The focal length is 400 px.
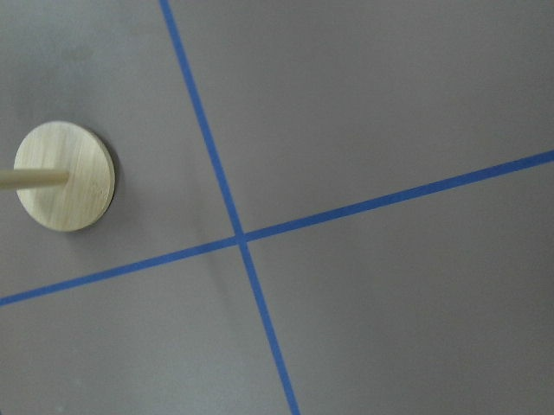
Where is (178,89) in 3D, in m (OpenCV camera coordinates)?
(-0.107, -0.131, 0.437)

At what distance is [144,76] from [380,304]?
35.5 cm

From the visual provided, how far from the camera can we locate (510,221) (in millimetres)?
387

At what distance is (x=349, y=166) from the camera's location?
16.19 inches

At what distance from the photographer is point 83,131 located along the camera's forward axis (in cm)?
45.1

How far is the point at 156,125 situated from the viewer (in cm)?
44.7

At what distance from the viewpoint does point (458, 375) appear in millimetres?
415

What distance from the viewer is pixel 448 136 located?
0.39 meters

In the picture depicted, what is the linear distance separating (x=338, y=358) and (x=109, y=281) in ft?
0.93

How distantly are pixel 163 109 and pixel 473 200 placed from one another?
336 millimetres

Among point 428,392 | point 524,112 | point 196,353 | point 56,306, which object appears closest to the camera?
point 524,112

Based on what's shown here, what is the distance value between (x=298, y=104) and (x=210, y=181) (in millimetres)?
126

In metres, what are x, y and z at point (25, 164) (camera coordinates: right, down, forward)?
(-0.294, -0.053, 0.469)

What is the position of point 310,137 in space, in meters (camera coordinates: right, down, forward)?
(0.034, -0.075, 0.415)

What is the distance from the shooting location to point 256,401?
464 millimetres

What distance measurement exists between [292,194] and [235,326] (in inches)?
6.46

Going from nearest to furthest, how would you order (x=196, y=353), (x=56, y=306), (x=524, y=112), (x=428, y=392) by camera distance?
(x=524, y=112) → (x=428, y=392) → (x=196, y=353) → (x=56, y=306)

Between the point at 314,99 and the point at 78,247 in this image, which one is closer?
the point at 314,99

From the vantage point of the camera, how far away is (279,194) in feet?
1.41

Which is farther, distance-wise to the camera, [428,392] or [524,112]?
[428,392]

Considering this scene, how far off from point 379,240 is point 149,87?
298 millimetres

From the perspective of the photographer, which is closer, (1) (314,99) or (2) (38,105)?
(1) (314,99)

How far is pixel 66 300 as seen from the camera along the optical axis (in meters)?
0.50
